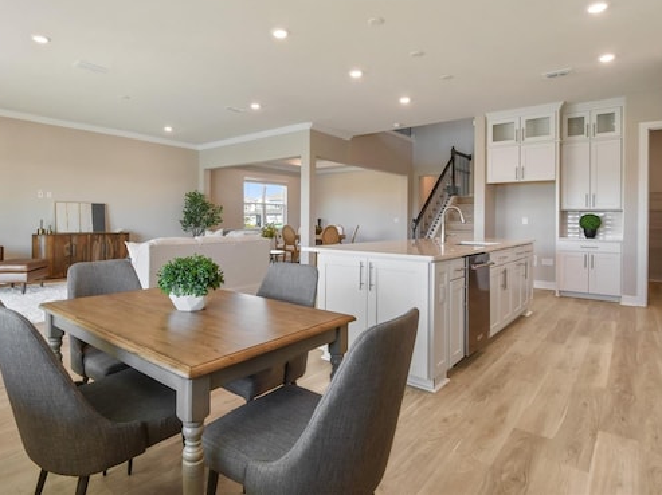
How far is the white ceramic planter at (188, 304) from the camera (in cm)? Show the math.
Edge pixels: (169, 299), (207, 300)
Actual size ≈ 17.3 cm
Size in the image = √((207 − 169)² + (300 − 299)²) = 38 px
Focal length ≈ 390 px
Depth = focal length × actual size / size in the image = 390 × 17.3 / 38 = 177.6 cm
